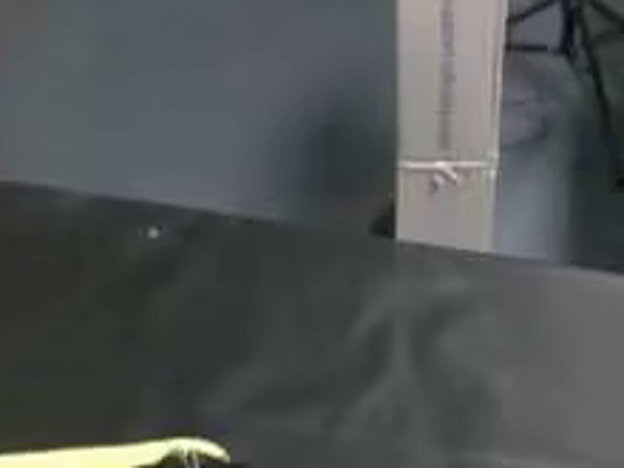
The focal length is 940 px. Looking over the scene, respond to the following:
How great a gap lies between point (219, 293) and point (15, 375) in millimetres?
101

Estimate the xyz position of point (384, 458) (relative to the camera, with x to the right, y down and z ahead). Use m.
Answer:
(0.025, 0.083, 0.355)

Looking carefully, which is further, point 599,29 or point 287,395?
point 599,29

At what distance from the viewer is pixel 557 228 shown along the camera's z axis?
1.804m

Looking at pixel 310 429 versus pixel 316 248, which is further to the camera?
pixel 316 248

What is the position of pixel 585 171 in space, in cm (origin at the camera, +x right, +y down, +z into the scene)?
(52.2, -12.1, 195.3)

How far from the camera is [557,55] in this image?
2360 mm

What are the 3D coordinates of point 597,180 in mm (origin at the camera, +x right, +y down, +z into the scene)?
(535, -102, 1922)

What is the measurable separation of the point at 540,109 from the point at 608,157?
0.231 meters

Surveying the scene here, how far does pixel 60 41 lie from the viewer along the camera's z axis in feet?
8.993

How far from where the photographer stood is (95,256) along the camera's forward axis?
0.460 metres

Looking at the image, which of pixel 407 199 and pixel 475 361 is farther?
pixel 407 199

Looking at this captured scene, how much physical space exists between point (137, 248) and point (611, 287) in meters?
0.218

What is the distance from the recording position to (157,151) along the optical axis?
218.8 cm

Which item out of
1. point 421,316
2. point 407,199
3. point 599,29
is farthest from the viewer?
point 599,29

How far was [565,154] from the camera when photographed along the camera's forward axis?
2.005 meters

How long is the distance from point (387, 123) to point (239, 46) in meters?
0.615

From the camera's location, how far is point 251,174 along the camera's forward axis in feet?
6.845

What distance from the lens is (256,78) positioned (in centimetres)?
247.0

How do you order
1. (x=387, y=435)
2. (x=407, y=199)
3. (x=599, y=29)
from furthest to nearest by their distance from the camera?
1. (x=599, y=29)
2. (x=407, y=199)
3. (x=387, y=435)

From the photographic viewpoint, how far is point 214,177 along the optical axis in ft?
6.828

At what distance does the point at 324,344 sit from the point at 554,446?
3.90 inches

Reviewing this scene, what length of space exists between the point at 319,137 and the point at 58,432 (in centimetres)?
186.5
